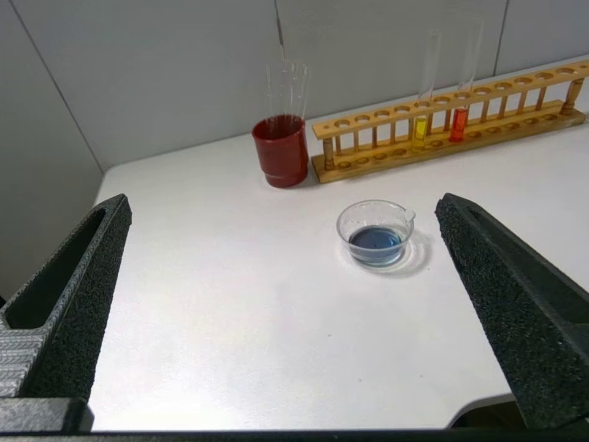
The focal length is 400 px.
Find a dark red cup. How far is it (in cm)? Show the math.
Pixel: (273, 129)
Edges: (275, 116), (292, 185)
Span in pixels = √((292 − 275)² + (185 − 116)²) = 71 px
Physical span ≈ 11.2 cm
Distance from the camera = focal length × physical span / span in pixels = 400 × 11.2 / 71 = 63.1 cm
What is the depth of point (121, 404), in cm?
40.7
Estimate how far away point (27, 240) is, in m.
0.949
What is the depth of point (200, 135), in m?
0.796
